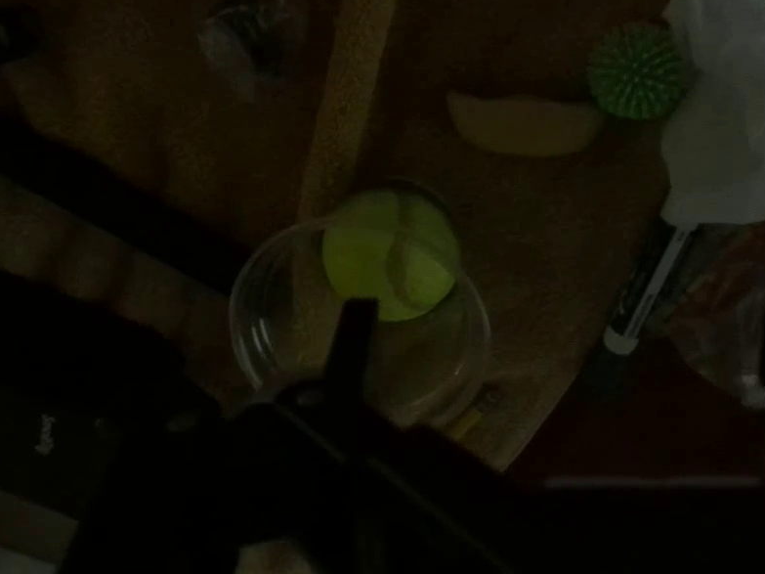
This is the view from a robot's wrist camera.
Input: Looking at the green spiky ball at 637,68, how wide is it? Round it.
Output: Roughly 4 centimetres
